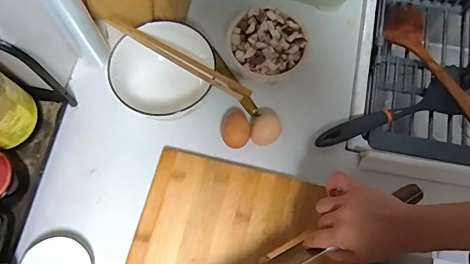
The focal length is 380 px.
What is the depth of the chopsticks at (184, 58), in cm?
54.5
